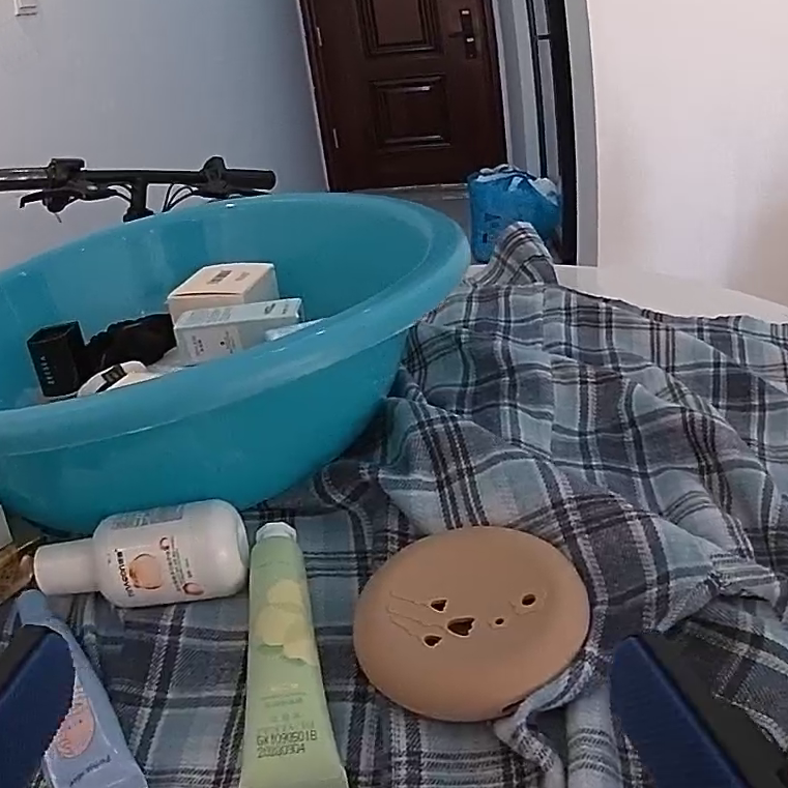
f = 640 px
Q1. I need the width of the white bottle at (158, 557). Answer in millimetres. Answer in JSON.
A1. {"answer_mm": 37}

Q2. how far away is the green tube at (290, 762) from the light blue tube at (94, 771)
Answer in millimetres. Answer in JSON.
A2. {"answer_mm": 66}

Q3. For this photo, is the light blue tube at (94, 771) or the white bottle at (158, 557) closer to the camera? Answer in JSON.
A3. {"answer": "light blue tube"}

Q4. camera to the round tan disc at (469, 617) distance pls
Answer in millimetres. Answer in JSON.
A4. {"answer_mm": 203}

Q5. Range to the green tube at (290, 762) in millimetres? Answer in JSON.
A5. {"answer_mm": 179}

